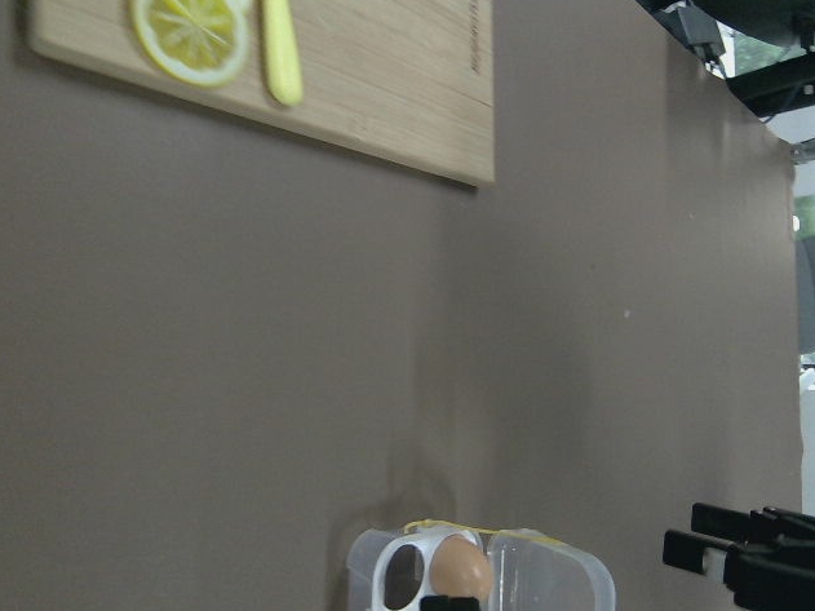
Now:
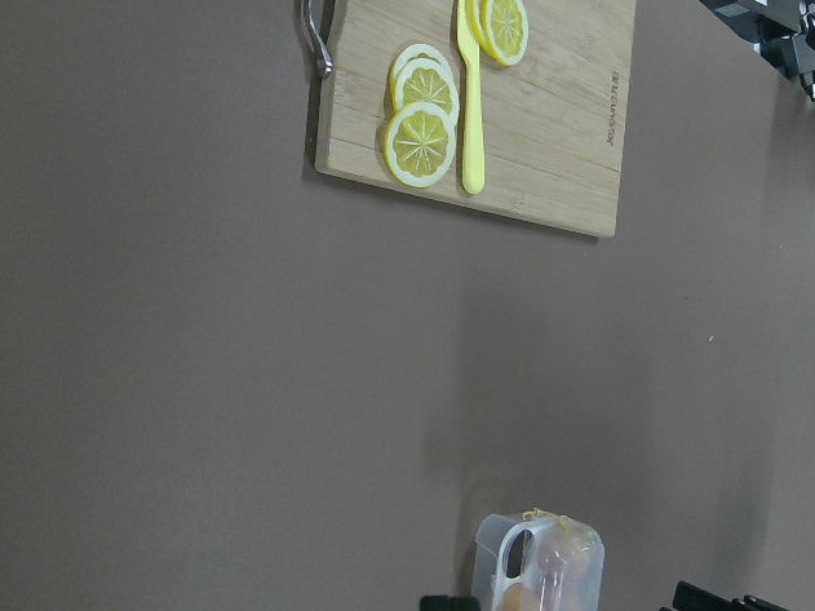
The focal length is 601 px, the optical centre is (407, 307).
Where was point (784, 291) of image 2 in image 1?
[702, 263]
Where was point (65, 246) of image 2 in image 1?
out of view
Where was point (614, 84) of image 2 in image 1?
[471, 2]
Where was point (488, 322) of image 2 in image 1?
[335, 279]
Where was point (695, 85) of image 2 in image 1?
[575, 29]
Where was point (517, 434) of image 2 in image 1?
[391, 425]
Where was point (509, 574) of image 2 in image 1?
[390, 604]
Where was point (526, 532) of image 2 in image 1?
[411, 548]
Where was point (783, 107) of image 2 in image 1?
[675, 68]
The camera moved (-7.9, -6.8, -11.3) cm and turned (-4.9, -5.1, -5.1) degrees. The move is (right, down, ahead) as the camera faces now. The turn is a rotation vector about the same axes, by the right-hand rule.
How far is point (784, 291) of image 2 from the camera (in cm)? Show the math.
Match in image 1: (702, 263)
Lens distortion: small
With the camera's turn undone = (702, 263) rotated by (4.9, 5.1, 5.1) degrees = (780, 238)
Parallax in y = 238 - 291 = -53 px
Pixels from centre = 238 - 307 = -69 px
Depth = (focal length × move down - pixels from centre × move ahead) / parallax = (601 × (-6.8) - (-69) × (-11.3)) / (-53) = (-4086.8 - 779.7) / (-53) = -4866.5 / (-53) = 91.8 cm
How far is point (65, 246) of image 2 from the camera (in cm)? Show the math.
Match in image 1: out of view, so can't triangulate
Depth ≈ 31.0 cm
